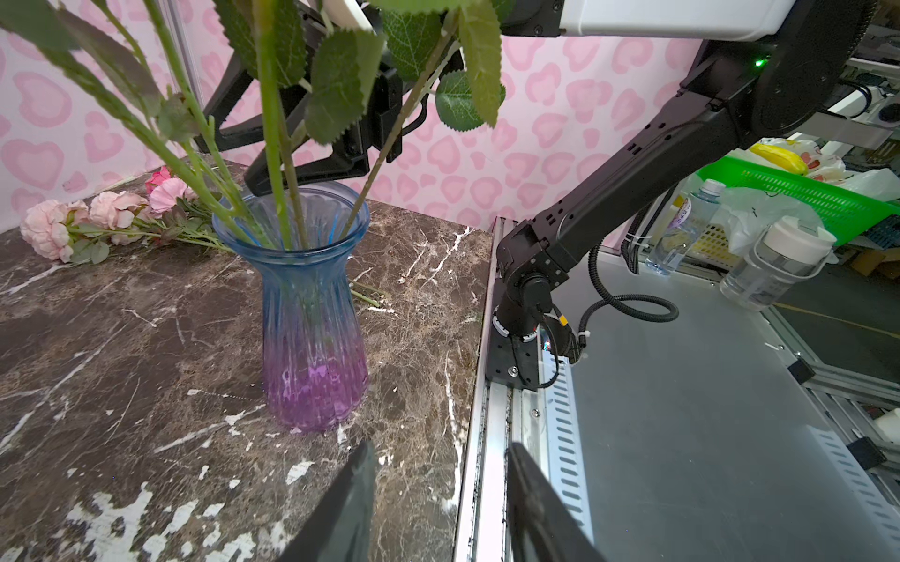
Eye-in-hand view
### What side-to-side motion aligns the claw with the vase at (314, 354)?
Roughly 4.2in left for the vase at (314, 354).

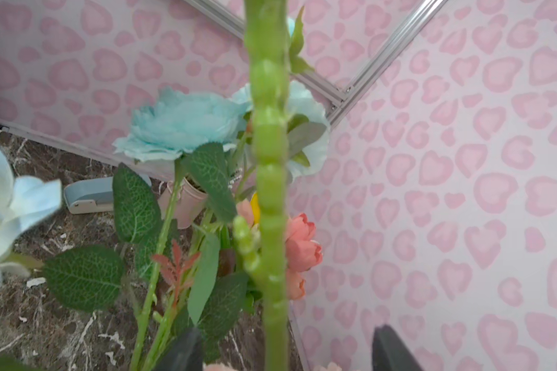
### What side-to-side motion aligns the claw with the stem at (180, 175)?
Roughly 2.3in left for the stem at (180, 175).

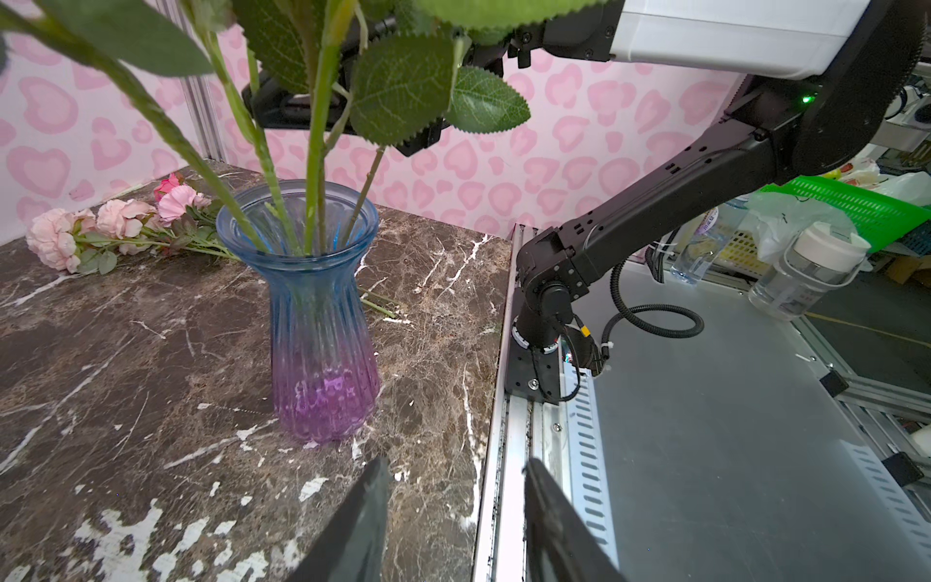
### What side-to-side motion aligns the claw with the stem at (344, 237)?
Roughly 3.1in left for the stem at (344, 237).

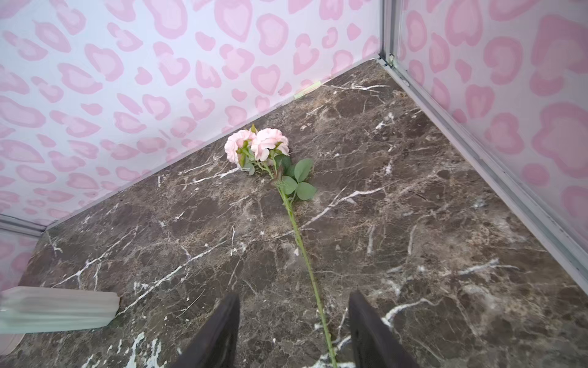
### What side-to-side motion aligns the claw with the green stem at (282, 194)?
Roughly 0.7in left for the green stem at (282, 194).

